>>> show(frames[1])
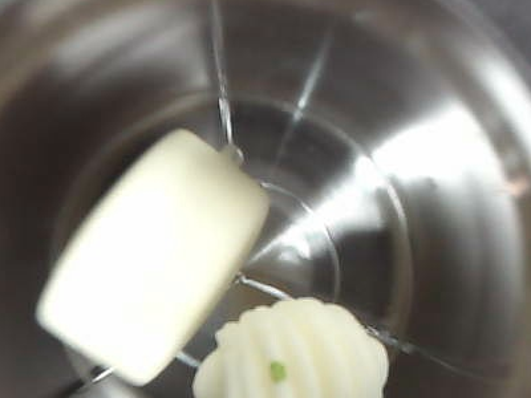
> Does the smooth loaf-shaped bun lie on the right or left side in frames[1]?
left
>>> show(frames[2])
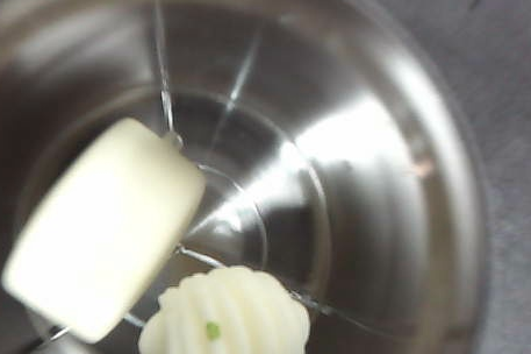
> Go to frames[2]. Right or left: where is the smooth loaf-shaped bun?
left
